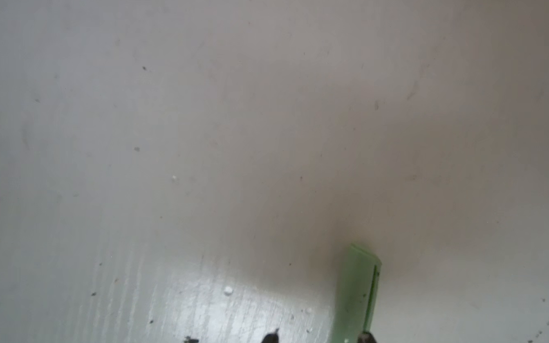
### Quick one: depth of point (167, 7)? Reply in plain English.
Its depth is about 11.6 centimeters.

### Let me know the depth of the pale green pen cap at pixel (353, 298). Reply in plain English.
Depth: 11.6 centimeters.

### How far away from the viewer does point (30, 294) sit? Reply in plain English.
It's about 12.3 centimeters away.

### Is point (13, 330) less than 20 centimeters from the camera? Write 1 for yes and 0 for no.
1

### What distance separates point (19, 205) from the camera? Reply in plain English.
Estimated at 12.1 centimeters.

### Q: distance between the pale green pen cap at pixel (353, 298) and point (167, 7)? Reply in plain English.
Best guess: 13.4 centimeters.

